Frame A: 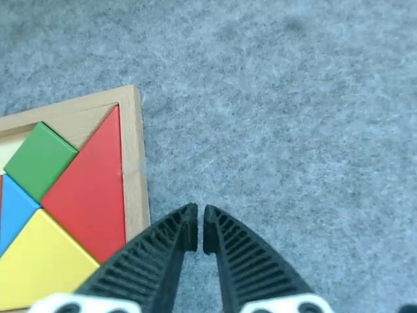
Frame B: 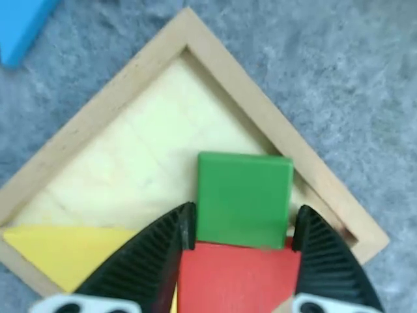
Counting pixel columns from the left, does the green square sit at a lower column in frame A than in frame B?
yes
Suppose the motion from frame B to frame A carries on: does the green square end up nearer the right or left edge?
left
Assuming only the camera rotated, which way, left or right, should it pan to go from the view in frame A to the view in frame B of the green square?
left
